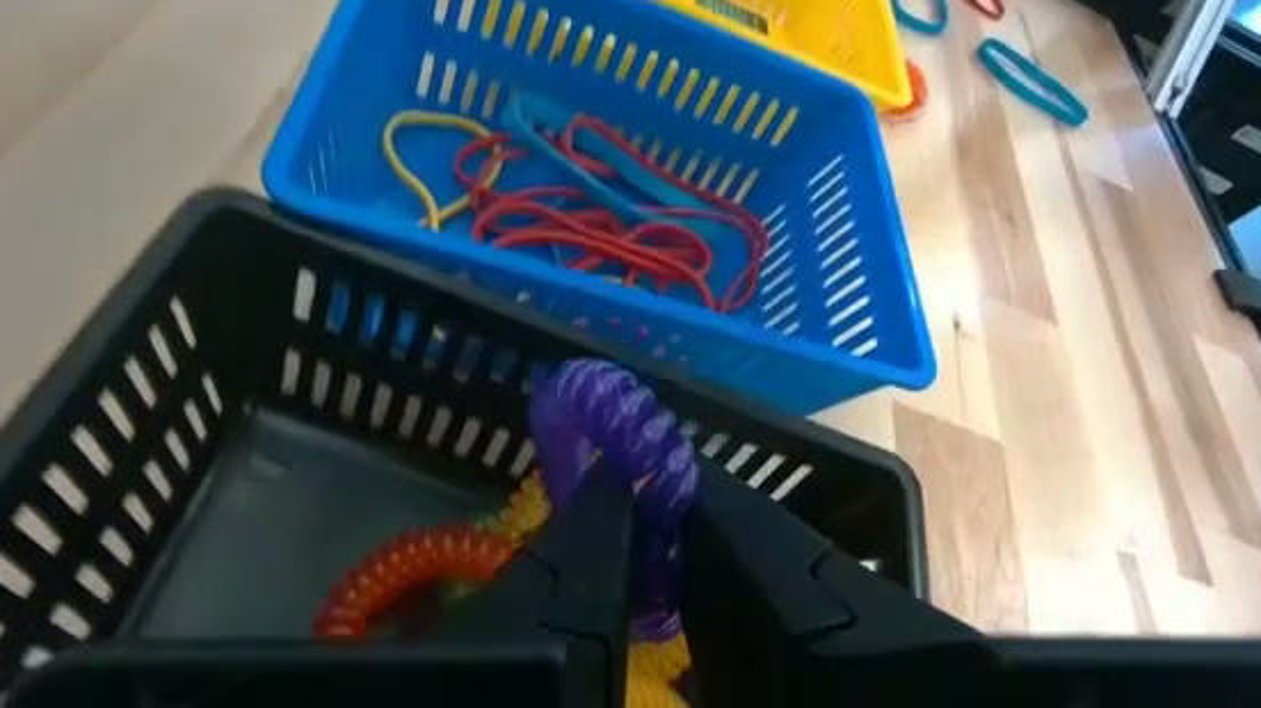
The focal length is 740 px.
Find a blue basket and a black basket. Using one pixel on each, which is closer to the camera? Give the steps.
Blue basket: pixel (471, 21), depth ≈ 21.6 cm
Black basket: pixel (288, 366), depth ≈ 16.1 cm
Comparison: 16.1 < 21.6
Closer: black basket
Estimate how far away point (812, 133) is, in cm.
23.7
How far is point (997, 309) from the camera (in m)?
0.30
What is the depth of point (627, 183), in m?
0.24
